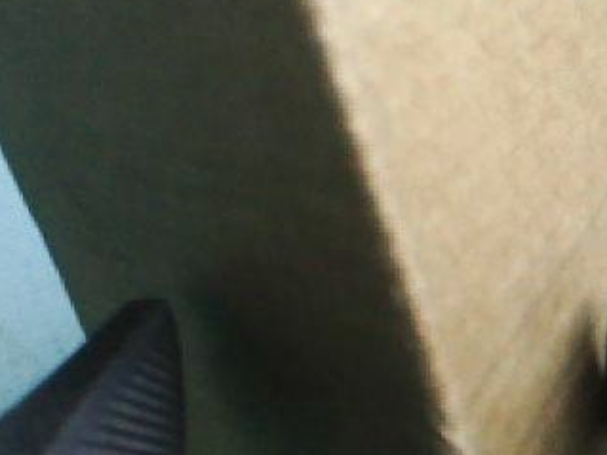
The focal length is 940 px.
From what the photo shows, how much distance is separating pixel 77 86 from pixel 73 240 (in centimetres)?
3.6

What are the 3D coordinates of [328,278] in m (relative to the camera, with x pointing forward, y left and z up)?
(0.100, -0.003, -0.005)

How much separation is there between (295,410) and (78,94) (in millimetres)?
49

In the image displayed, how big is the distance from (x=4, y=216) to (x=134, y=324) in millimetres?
306

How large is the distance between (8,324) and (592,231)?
0.296 m

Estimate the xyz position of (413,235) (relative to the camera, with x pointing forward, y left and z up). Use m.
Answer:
(0.092, -0.011, -0.001)

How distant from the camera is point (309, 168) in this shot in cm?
9.2

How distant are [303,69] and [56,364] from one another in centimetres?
31.3

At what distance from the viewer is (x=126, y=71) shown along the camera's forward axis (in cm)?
11.1

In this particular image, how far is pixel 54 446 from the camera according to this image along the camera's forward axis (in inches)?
3.43

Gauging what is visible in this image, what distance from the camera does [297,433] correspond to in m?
0.123

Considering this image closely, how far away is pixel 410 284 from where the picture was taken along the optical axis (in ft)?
0.302

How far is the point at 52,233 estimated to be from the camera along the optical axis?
159mm

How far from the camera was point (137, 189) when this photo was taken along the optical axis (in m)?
0.125

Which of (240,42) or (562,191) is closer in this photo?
(240,42)

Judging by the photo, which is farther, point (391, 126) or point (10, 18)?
point (10, 18)

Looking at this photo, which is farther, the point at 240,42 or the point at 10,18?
the point at 10,18

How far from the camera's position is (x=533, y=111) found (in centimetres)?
11.3

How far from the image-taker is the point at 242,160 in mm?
101

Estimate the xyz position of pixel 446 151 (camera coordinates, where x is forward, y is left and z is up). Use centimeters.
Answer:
(9.7, -1.5, 0.8)

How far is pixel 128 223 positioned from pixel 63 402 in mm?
42
